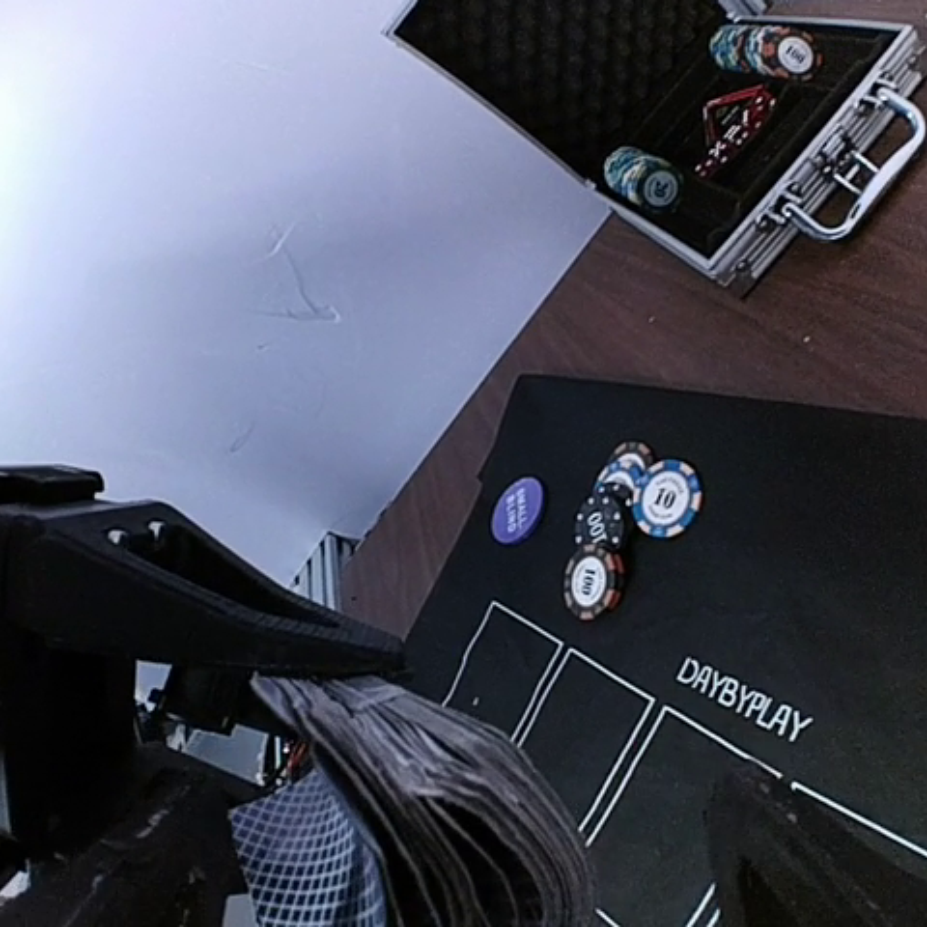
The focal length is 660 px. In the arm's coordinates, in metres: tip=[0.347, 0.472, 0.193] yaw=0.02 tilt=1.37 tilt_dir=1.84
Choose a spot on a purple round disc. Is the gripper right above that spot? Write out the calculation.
Purple round disc: at (518, 510)
Where the gripper would land: (859, 854)
Gap right in the picture ~ -0.136 m
Gap up in the picture ~ 0.260 m
Picture right, in the arm's axes = (cos(yaw), sin(yaw)) = (cos(0.02), sin(0.02)) = (1.000, 0.020)
Picture up, in the arm's axes = (-sin(yaw), cos(yaw)) = (-0.020, 1.000)
Move = gap right * picture right + gap up * picture up = -0.136 * (1.000, 0.020) + 0.260 * (-0.020, 1.000) = (-0.141, 0.257) m
New position = tip + move = (0.347, 0.472) + (-0.141, 0.257) = (0.206, 0.729) m
Length of the move = sqrt((-0.141)**2 + 0.257**2) = 0.293 m
Lined up (within 0.02 m)? 0.293 >= 0.02, so no
